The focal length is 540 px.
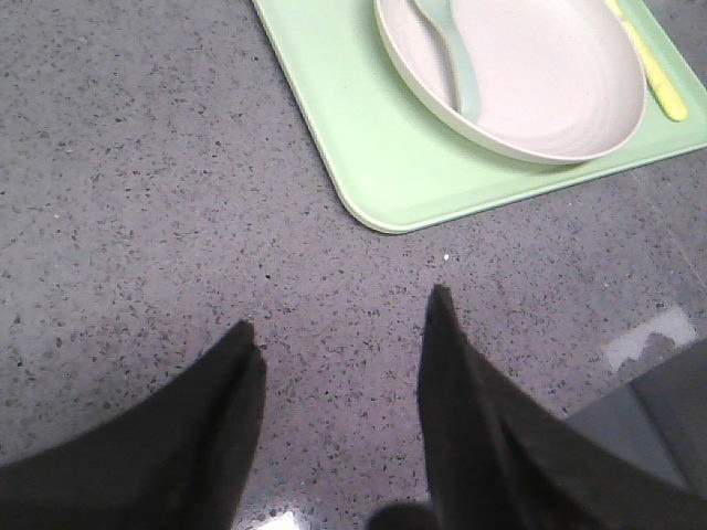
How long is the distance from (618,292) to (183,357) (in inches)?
10.90

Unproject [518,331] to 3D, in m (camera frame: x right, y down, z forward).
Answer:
(0.098, 0.054, 0.323)

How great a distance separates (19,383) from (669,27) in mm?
607

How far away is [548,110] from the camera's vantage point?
41.5 cm

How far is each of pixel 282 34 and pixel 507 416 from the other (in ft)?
1.091

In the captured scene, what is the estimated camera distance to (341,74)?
366 mm

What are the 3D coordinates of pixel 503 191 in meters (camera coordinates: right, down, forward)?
(0.099, -0.033, 0.363)

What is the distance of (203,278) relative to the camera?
0.908ft

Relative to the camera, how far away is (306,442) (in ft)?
0.849

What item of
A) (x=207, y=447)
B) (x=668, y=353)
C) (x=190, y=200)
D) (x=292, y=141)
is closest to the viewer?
(x=207, y=447)

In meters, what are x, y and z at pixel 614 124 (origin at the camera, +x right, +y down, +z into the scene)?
(0.197, -0.088, 0.413)

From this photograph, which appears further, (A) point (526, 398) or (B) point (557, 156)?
(B) point (557, 156)

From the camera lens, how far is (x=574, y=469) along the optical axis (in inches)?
2.71

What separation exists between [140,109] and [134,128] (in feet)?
0.044

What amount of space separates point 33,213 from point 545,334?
0.939 feet

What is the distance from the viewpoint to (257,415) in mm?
117

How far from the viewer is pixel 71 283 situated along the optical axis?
0.256 metres

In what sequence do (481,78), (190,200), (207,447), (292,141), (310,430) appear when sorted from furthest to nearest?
1. (481,78)
2. (292,141)
3. (190,200)
4. (310,430)
5. (207,447)

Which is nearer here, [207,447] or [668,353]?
[207,447]

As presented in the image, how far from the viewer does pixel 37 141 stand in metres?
0.280

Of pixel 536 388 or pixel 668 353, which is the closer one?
pixel 536 388

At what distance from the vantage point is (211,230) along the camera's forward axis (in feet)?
0.951
